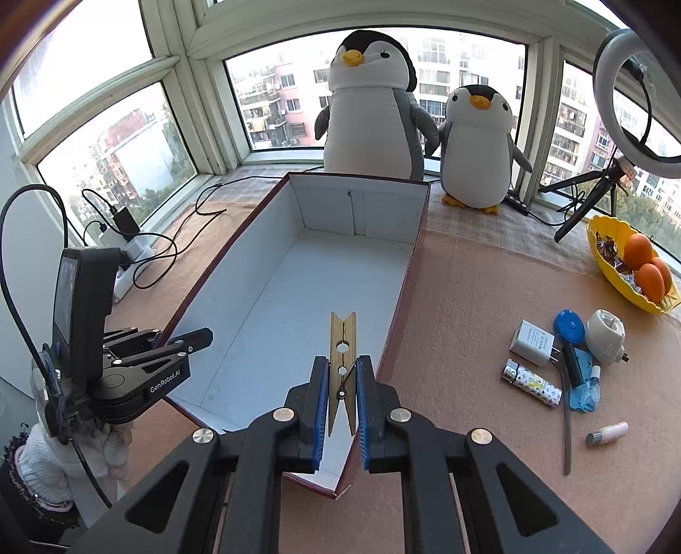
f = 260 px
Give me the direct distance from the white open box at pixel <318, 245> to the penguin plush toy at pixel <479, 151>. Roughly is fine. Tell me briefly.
~286 millimeters
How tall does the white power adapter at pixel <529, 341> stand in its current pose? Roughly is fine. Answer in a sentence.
It's 24 millimeters tall.
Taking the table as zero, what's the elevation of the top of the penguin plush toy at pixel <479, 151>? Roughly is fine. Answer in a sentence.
Its top is 199 millimeters up.
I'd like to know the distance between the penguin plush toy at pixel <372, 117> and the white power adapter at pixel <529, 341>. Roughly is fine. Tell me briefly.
367 millimeters
